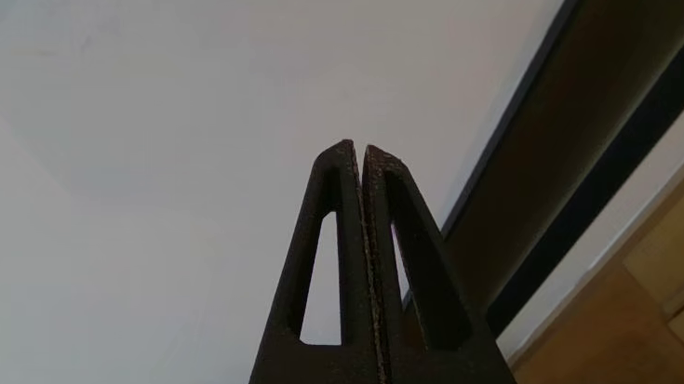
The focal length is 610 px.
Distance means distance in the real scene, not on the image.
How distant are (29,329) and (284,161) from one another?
0.689 feet

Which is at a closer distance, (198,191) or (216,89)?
(216,89)

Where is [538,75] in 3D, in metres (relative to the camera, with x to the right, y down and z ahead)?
(0.147, -0.088, 0.462)

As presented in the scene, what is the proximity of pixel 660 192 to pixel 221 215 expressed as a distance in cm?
64.2

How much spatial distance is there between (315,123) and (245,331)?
0.25 meters

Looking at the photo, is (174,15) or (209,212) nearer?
(174,15)

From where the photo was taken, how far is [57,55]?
0.897ft

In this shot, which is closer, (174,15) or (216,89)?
(174,15)

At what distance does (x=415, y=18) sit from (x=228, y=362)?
384mm

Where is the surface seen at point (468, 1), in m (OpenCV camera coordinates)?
(0.077, -0.117, 0.372)

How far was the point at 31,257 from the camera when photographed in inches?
13.92

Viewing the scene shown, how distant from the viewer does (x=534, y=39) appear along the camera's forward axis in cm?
43.3

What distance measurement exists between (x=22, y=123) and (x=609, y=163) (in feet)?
2.10

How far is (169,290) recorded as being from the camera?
0.45 metres

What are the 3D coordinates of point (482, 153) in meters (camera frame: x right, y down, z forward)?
(0.118, -0.032, 0.519)

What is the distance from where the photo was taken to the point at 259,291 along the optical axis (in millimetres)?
513

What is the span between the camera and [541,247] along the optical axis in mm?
852

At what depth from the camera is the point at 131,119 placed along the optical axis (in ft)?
1.04

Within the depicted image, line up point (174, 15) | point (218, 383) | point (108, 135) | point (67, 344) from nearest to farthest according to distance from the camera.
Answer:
point (174, 15) < point (108, 135) < point (67, 344) < point (218, 383)

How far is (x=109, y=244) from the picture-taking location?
1.245 ft

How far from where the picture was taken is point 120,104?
0.31 m

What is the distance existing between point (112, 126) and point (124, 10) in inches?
2.68

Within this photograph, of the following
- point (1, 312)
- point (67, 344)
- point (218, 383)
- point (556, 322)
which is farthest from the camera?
point (556, 322)
